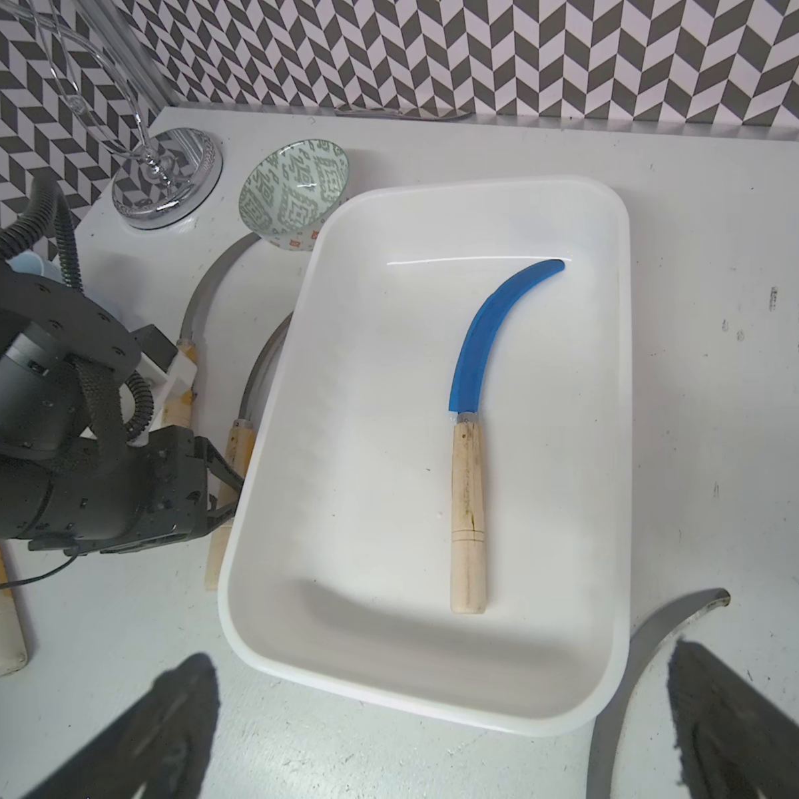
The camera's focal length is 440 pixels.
**Tell me the along-axis distance from the gripper's tips to the white storage box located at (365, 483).**
Something like 233 mm.

**Sideways move to line up with the blue-bladed small sickle, please.**
Just about 43 mm right.

**The white storage box - right of the hand or not? (yes/no)**
No

**How far is the blue-bladed small sickle from me, looking through this camera?**
Depth: 341 mm.

